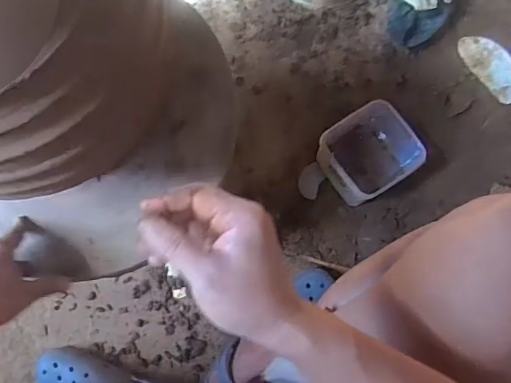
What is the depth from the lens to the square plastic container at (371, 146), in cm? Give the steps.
Edges: (303, 196), (409, 125)
True size parallel to the image plane ≈ 21.6 cm
Size in pixels = √((409 − 303)² + (196 − 125)²) = 128 px
Focal length ≈ 460 px
Depth = focal length × true size / size in pixels = 460 × 21.6 / 128 = 77.6 cm
